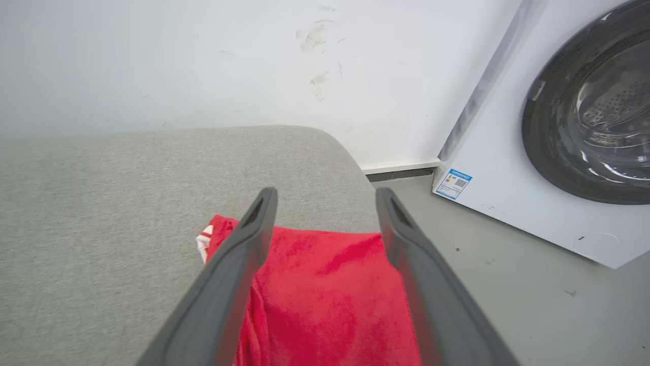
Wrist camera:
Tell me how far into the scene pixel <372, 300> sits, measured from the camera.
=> 0.206 meters
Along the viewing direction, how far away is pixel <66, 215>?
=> 0.229 meters
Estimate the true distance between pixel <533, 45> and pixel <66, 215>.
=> 0.865 meters
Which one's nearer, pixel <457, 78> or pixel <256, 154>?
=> pixel <256, 154>
